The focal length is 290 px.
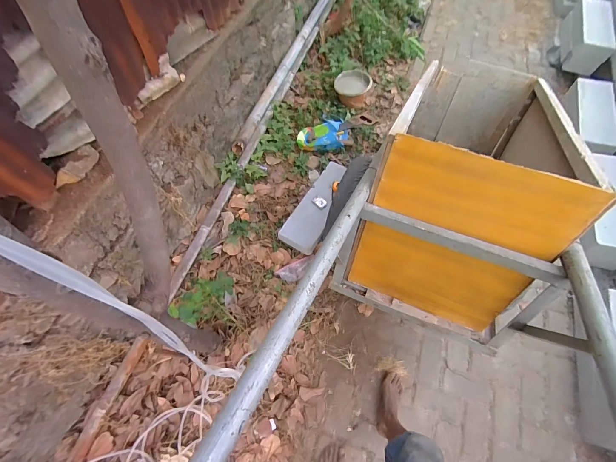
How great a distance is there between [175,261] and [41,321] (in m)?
0.545

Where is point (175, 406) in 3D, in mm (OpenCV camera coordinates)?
(-543, 715, 1186)

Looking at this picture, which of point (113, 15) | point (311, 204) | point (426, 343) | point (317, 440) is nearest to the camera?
point (113, 15)

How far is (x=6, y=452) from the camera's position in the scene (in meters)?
0.910

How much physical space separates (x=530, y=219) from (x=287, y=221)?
109.2cm

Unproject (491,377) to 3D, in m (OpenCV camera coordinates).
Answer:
(0.787, 0.630, 1.245)

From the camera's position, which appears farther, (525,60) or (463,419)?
(525,60)

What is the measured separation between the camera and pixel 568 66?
75.40 inches

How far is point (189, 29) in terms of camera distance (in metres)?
1.240

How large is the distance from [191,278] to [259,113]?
1.032m

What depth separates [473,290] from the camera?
32.03 inches

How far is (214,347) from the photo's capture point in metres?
1.182

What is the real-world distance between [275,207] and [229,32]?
2.921 feet

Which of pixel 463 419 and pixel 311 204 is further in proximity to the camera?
pixel 311 204

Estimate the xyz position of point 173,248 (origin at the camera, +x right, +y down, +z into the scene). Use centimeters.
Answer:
(-65.1, 8.3, 140.4)

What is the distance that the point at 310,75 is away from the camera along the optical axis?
6.652ft

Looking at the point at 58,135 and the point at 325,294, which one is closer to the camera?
the point at 58,135

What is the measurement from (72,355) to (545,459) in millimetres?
1775

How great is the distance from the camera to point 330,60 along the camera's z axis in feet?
6.689

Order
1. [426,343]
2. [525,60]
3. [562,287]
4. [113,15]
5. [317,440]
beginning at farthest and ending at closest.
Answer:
1. [525,60]
2. [426,343]
3. [317,440]
4. [113,15]
5. [562,287]

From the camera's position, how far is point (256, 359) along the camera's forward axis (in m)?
0.433

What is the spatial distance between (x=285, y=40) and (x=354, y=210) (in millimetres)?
1668

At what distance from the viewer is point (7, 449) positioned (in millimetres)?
905
